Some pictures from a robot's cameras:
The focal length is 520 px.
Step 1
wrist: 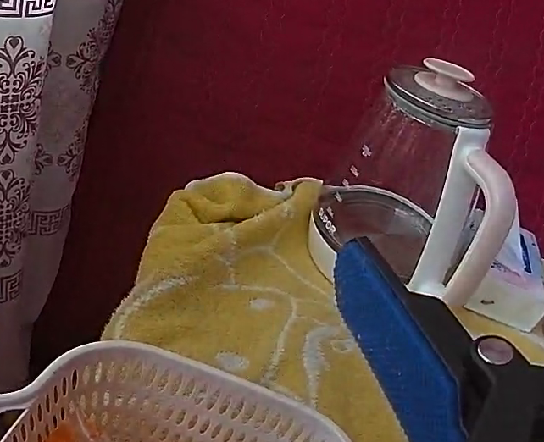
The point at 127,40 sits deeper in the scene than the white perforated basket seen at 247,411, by 61.5 cm.
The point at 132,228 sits 101.4 cm from the camera.
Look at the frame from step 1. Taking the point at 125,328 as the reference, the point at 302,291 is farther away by 12.9 cm.
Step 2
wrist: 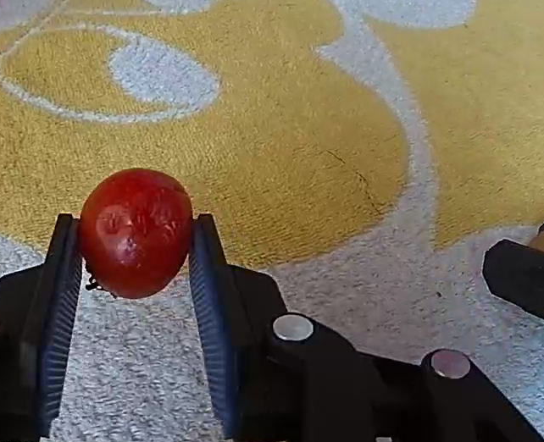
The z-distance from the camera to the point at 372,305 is 17.5 cm.
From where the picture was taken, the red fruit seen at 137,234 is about 10.9 cm away.
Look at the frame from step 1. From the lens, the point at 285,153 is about 92.9 cm away.
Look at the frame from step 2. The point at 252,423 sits 7.5 cm from the camera.
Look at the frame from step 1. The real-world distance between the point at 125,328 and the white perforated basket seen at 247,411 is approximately 11.0 cm.
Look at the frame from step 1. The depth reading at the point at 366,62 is 86.4 cm.
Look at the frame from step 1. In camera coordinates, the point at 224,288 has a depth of 42.4 cm.
